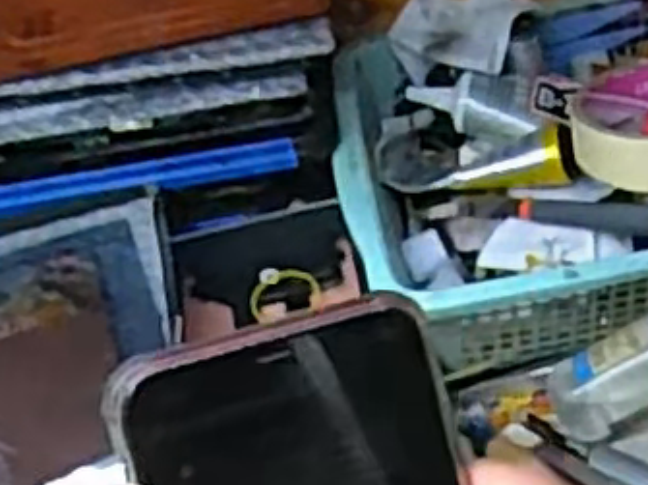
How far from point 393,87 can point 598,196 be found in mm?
125

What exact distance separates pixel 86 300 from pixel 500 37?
216 millimetres

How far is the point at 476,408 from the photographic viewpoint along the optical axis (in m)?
0.490

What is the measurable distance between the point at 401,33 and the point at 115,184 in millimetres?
151

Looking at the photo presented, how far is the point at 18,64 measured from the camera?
0.484 m

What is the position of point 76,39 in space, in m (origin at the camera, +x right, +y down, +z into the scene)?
(-0.093, -0.080, 0.493)

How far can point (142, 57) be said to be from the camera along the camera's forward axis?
48.4cm

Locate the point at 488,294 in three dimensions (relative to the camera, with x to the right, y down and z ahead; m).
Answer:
(0.065, 0.021, 0.456)

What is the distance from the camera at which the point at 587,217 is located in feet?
1.643

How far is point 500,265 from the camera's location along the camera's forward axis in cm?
51.1

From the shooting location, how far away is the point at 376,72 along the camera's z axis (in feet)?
1.895

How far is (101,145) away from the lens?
51.8 cm

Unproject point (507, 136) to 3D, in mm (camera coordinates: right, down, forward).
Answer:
(85, -49, 533)

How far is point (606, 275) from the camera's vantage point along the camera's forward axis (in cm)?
44.2

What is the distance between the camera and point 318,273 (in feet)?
1.669
